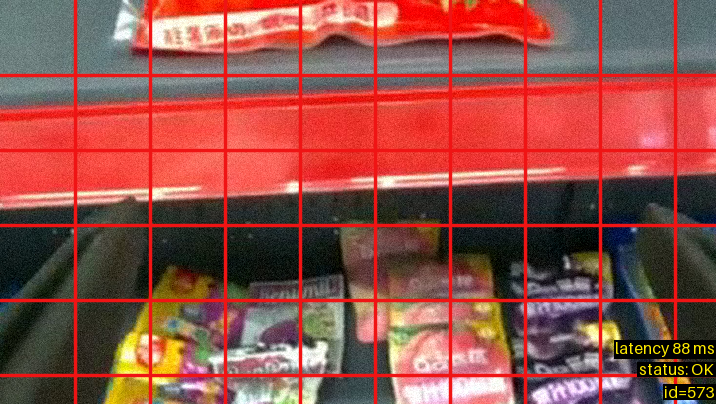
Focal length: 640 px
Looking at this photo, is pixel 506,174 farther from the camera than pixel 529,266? No
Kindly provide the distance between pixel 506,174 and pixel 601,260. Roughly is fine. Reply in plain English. Taking depth into account, pixel 506,174 and pixel 601,260 are 48cm apart.
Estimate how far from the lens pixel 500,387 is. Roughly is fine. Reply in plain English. The depth at pixel 500,387 is 58cm.
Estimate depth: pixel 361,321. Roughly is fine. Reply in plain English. Pixel 361,321 sits 67cm from the camera.
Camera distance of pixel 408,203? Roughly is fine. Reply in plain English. The depth of pixel 408,203 is 70cm.
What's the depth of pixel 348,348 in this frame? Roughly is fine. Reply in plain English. The camera sees pixel 348,348 at a depth of 65cm.
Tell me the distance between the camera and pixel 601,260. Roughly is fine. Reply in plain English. From the viewpoint of this photo, pixel 601,260 is 70cm away.
